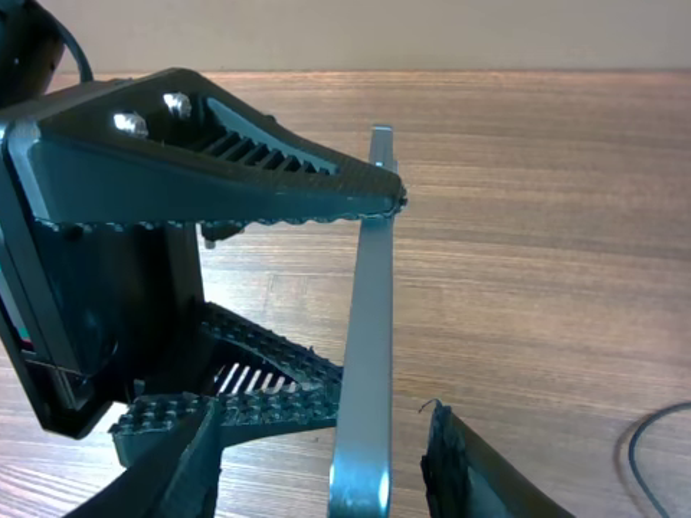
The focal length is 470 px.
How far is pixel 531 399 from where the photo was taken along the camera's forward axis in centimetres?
41.0

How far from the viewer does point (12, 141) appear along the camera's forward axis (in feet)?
0.305

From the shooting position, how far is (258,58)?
1.959 feet

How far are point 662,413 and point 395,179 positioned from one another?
39.8 cm

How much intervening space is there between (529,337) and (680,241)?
7.00 inches

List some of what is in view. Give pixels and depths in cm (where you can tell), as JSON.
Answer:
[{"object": "silver strip", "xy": [363, 330]}, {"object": "wooden table", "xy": [616, 216], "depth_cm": 47.3}]

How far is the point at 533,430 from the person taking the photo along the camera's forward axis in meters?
0.399

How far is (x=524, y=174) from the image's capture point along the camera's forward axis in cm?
50.5

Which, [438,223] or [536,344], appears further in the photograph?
[438,223]

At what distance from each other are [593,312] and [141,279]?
0.411m

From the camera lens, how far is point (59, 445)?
1.423ft

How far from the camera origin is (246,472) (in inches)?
16.03

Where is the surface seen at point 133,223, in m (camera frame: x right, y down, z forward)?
(-0.048, -0.008, 0.103)

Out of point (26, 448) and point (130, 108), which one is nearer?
point (130, 108)

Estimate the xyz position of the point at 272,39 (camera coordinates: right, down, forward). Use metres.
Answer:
(-0.090, -0.269, 0.566)

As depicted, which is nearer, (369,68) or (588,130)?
(588,130)

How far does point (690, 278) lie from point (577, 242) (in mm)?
99

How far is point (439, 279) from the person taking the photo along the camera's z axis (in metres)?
0.465
